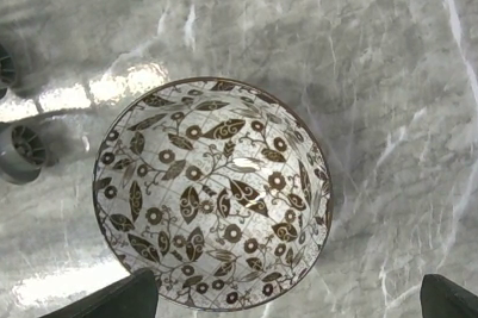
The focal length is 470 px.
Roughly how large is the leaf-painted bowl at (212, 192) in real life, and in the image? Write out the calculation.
True size ≈ 11.6 cm
Edges: (93, 194), (330, 194)
Size in the image = 330 − 93 = 237 px
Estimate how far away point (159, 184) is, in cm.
26.5
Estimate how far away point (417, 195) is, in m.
0.283
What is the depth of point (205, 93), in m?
0.223
